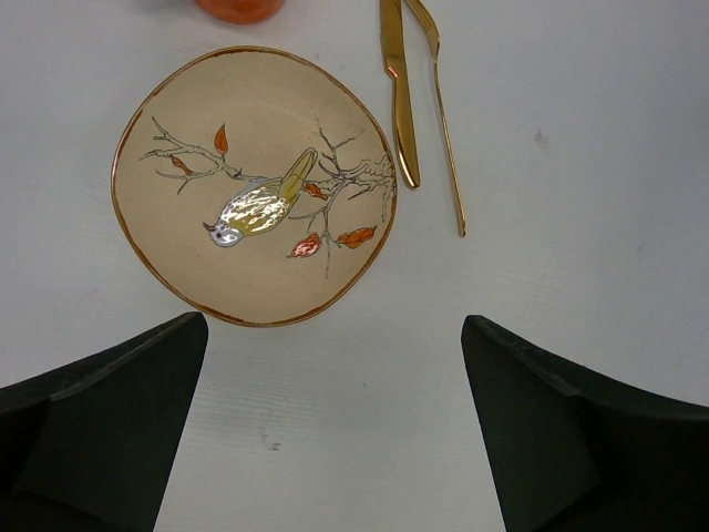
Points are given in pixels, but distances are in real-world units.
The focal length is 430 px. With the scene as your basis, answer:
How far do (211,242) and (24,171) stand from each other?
13.3 cm

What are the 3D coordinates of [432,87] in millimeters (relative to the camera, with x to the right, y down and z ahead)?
(71, -160, 372)

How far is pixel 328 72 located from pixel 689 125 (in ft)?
1.236

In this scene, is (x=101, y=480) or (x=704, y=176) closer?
(x=101, y=480)

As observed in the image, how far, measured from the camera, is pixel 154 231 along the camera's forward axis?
30.5 centimetres

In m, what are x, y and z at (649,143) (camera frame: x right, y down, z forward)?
(0.299, -0.129, 0.426)

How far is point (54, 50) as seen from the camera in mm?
302

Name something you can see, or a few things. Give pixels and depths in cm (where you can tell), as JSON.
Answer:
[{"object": "gold knife", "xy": [398, 100], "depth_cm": 36.1}, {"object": "painted bird", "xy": [255, 183], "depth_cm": 33.1}, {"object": "orange cup", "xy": [238, 8]}]

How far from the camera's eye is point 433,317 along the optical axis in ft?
1.215

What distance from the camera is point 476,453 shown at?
37.9 centimetres

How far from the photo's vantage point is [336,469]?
1.143ft

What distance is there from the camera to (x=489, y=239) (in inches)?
15.11

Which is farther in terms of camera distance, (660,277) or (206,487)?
(660,277)

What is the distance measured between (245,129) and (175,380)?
9.94 inches

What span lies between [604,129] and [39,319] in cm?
50.6

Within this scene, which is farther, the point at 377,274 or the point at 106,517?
the point at 377,274

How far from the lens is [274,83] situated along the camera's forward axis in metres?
0.329

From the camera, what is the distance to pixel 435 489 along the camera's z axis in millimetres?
369
